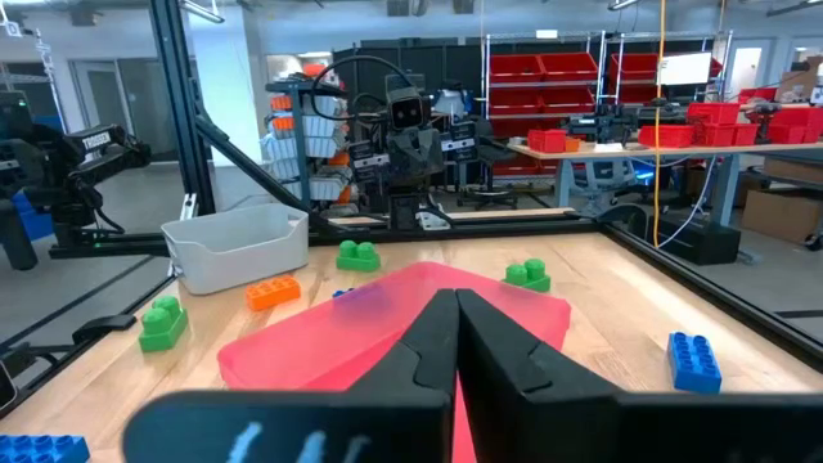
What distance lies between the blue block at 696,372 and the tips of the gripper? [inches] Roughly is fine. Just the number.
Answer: 14
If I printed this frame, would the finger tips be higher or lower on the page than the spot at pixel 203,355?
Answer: higher
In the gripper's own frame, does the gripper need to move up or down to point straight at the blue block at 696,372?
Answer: down
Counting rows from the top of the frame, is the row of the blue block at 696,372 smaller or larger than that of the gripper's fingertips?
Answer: larger
